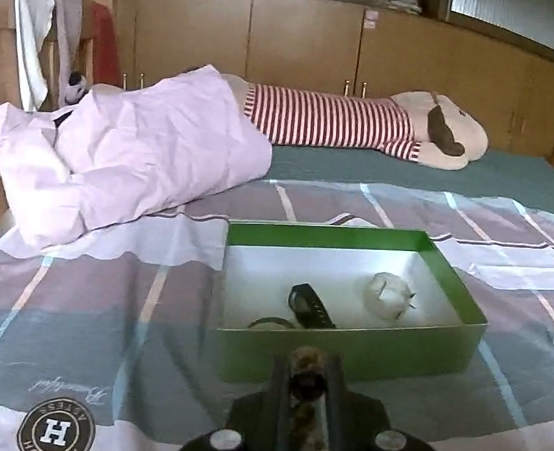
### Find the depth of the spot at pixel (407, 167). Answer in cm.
102.5 cm.

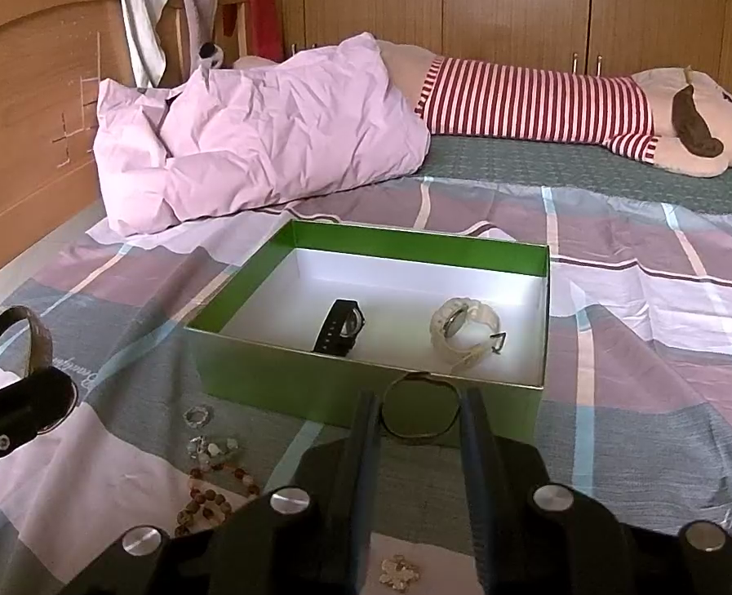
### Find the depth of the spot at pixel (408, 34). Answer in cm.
118.3 cm.

